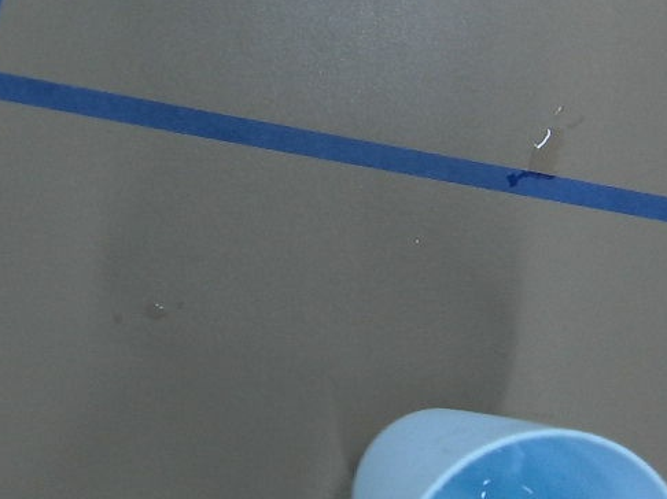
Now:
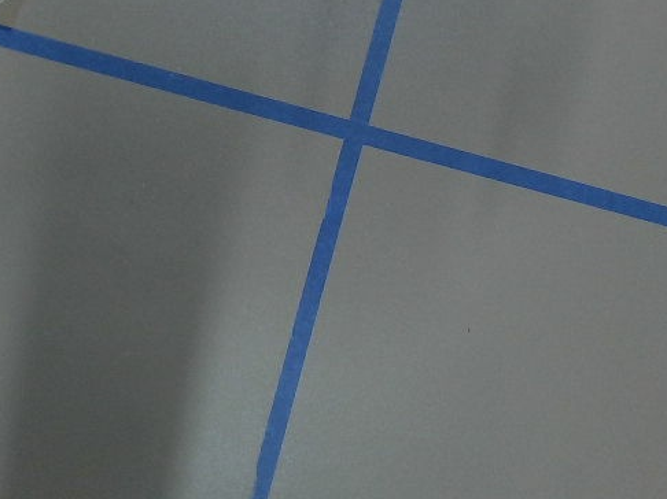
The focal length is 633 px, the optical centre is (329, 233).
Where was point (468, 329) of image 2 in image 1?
out of view
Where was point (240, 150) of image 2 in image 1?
out of view
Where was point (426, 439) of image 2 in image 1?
out of view
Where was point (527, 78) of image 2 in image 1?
out of view
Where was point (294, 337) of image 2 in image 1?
out of view
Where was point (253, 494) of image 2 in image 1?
out of view
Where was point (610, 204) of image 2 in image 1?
out of view
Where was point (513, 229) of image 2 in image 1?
out of view
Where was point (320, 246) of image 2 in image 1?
out of view
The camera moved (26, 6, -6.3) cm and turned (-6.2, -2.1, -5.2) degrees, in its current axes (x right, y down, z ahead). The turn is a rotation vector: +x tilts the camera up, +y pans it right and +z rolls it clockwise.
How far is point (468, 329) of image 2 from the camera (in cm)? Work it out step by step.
Same point in image 1: out of view, so can't triangulate
Depth by eye ≈ 33.8 cm
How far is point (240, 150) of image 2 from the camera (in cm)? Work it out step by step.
Same point in image 1: out of view, so can't triangulate
Depth by eye ≈ 32.4 cm
